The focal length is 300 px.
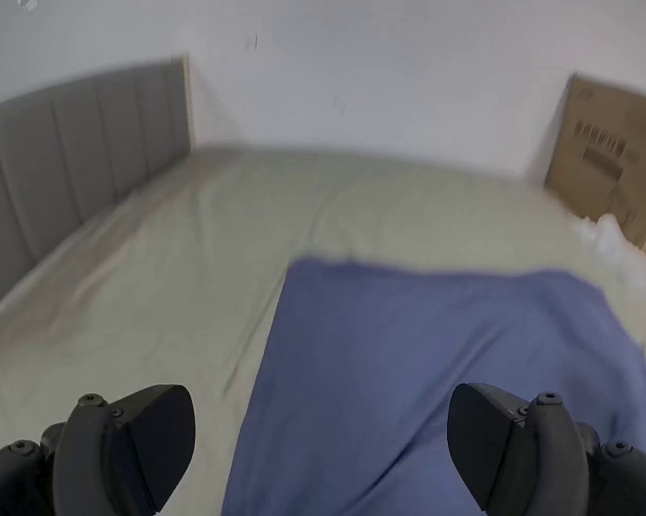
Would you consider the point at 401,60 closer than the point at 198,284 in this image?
No

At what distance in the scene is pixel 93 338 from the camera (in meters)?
0.329

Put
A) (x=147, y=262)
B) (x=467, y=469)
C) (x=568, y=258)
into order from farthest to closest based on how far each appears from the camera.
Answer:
(x=568, y=258)
(x=147, y=262)
(x=467, y=469)

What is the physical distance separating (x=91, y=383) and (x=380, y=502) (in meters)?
0.353

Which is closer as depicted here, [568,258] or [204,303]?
[204,303]

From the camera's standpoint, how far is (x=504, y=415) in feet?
0.214

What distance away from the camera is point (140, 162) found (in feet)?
2.433

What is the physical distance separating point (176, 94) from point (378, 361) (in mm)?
1042

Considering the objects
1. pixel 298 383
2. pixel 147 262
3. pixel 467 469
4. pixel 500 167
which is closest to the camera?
pixel 467 469

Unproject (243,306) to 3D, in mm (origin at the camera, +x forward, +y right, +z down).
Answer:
(409, -113, 69)

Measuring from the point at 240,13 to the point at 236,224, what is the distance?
2.735ft

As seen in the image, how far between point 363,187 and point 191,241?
0.456m

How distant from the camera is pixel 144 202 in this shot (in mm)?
655

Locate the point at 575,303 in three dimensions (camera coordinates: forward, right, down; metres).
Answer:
(0.432, 0.484, 0.091)

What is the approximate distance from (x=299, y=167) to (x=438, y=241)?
48.8 centimetres

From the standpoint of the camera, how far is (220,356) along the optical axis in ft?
1.113

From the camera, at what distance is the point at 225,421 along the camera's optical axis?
0.272 metres

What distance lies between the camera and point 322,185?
2.485 feet

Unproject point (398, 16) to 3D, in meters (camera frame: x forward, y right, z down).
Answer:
(0.758, 0.256, -0.810)

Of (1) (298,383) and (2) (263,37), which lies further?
(2) (263,37)

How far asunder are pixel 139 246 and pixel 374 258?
1.464ft

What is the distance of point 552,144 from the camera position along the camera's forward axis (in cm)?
92.9

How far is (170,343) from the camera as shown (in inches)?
13.55
